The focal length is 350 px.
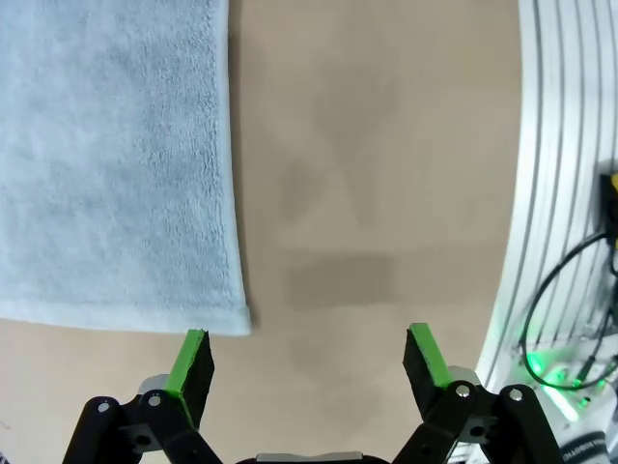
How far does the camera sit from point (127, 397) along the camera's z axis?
0.222m

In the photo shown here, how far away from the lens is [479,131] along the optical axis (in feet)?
0.499

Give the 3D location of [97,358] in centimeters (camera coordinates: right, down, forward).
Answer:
(-15.0, 8.5, 20.9)

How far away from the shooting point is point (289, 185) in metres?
0.165

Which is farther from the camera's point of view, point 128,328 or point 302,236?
point 128,328

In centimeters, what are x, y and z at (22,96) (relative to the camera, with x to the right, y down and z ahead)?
(-17.0, -8.5, 14.6)

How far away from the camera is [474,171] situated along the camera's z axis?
0.522ft

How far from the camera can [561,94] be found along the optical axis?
0.261m

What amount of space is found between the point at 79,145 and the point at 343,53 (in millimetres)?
145

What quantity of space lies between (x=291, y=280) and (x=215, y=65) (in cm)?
11.4

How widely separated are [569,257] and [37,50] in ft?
1.658

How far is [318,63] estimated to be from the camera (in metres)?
0.145

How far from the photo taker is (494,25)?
13.2 cm

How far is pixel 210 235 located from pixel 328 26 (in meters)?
0.117

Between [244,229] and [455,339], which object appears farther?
[455,339]

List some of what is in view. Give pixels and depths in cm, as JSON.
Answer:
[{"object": "towel", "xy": [117, 164], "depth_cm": 16.2}]

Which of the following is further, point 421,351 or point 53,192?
point 53,192

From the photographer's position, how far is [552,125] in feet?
0.896
